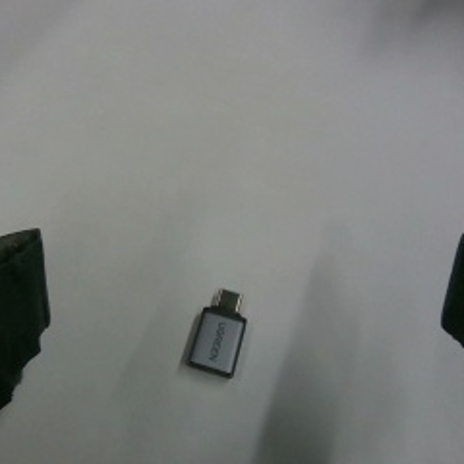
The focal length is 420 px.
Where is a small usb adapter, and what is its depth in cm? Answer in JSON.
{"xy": [223, 323], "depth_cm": 13.1}
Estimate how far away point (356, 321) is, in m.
0.14
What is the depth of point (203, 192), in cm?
16.4
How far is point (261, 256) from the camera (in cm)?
15.1
